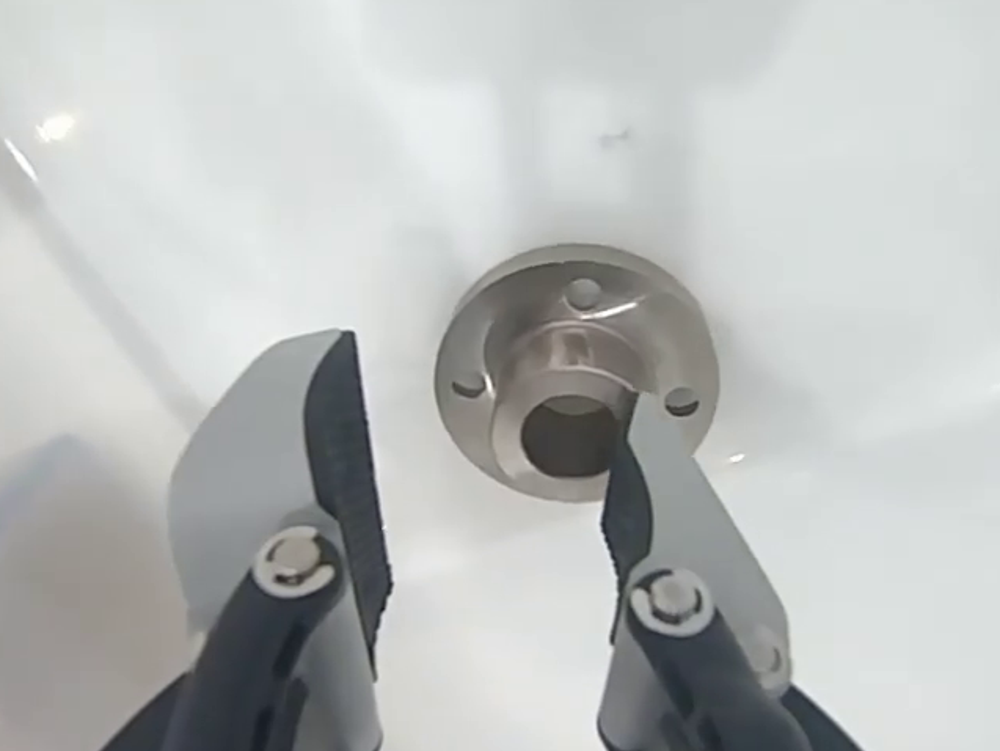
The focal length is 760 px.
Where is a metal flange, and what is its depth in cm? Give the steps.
Position in the image: (575, 349)
Edges: (449, 436), (697, 303)
Apparent size = √((697 - 449)² + (436 - 303)²) = 281 px
Actual size ≈ 5.2 cm
Distance from the camera = focal length × actual size / apparent size = 760 × 5.2 / 281 = 14.1 cm
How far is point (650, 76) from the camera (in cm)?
12.3
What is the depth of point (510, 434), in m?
0.138
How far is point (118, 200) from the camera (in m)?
0.149
